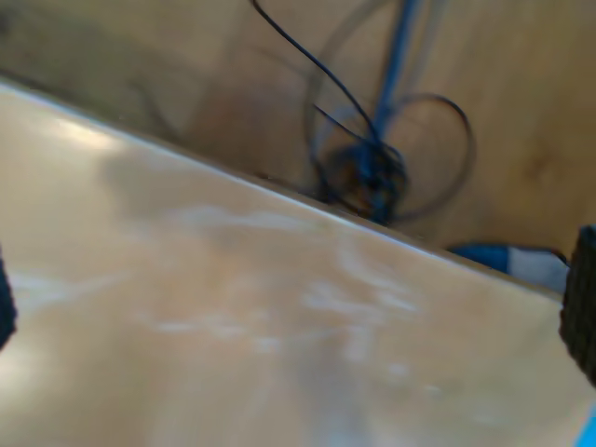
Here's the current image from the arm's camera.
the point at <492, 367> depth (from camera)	30.9 centimetres
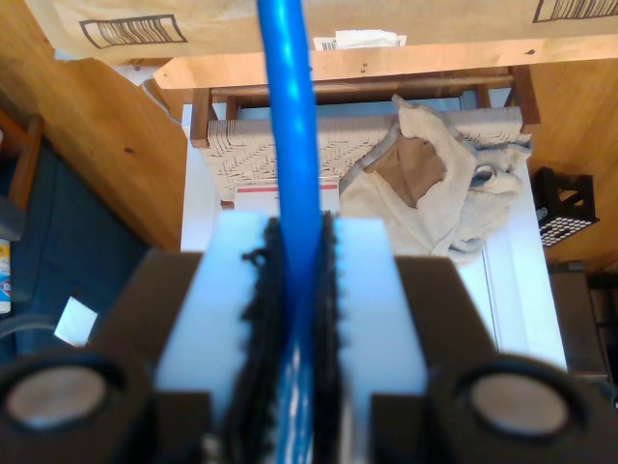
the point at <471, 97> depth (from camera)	195.0 centimetres
